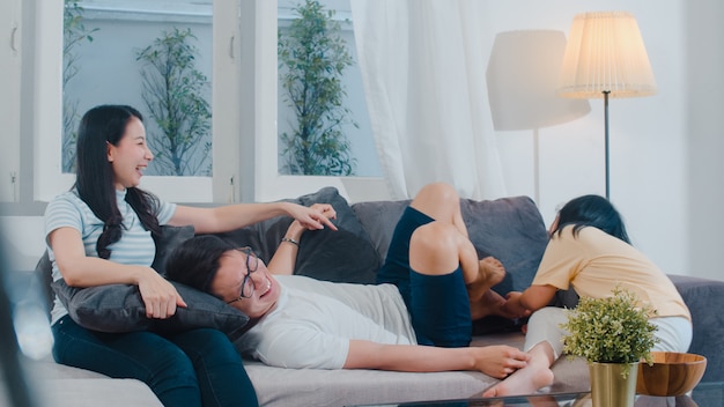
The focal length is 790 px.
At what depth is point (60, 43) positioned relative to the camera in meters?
2.91

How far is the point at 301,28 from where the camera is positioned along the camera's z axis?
123 inches

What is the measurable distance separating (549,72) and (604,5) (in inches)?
16.4

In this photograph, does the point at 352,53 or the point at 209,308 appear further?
the point at 352,53

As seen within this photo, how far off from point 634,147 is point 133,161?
2.18 metres

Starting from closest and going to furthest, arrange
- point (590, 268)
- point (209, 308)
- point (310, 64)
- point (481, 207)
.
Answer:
point (209, 308)
point (590, 268)
point (481, 207)
point (310, 64)

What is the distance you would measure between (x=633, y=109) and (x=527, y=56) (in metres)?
0.55

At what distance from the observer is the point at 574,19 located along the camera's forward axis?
300 cm

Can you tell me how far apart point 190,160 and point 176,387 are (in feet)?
5.23

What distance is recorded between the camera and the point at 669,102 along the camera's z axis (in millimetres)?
3393

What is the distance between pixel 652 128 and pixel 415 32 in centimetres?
115

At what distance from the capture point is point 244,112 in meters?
3.00

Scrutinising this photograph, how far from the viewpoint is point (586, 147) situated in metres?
3.31

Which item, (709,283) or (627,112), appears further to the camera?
(627,112)

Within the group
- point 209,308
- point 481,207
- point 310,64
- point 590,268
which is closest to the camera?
point 209,308

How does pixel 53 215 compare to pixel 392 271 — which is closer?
pixel 53 215

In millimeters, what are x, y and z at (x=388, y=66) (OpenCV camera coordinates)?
(97, -512, 2949)

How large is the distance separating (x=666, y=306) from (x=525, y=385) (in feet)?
1.53

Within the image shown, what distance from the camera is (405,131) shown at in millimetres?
2980

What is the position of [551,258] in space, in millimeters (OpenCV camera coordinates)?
(521, 151, 2176)

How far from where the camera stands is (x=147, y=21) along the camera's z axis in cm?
300

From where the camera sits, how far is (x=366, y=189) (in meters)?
3.12

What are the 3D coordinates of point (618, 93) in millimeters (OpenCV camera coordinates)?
(982, -423, 3027)
